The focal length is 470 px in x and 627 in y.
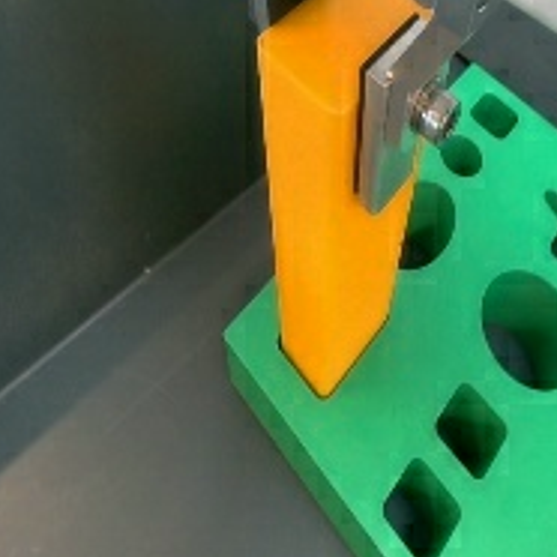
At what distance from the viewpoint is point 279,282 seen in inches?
7.28

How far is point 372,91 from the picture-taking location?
0.363 ft

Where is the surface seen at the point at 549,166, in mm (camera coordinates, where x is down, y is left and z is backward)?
(-52, -169, -277)

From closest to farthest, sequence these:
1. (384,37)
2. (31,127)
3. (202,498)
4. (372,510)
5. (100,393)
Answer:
(384,37) < (372,510) < (31,127) < (202,498) < (100,393)

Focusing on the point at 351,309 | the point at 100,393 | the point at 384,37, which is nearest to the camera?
the point at 384,37

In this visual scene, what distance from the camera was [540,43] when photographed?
34.3cm

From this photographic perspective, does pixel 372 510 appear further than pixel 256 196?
No

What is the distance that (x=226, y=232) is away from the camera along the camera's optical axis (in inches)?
12.46

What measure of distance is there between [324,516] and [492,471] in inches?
3.43

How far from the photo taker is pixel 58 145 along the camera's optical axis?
23.9 cm

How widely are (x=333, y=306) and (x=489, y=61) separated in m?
0.29

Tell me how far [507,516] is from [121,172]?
0.23m

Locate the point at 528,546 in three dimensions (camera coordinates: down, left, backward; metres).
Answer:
(0.086, -0.107, -0.197)

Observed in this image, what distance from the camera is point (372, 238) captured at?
16.2 centimetres

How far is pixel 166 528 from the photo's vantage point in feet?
0.81

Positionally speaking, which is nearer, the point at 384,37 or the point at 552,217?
the point at 384,37

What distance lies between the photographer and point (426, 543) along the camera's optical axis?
0.24 metres

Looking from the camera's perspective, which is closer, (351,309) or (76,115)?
(351,309)

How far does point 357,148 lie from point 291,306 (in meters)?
0.07

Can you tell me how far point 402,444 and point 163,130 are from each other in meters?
0.18

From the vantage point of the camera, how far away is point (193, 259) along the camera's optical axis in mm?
308

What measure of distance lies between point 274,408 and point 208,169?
133 mm

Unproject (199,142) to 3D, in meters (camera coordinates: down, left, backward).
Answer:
(-0.064, 0.049, -0.290)
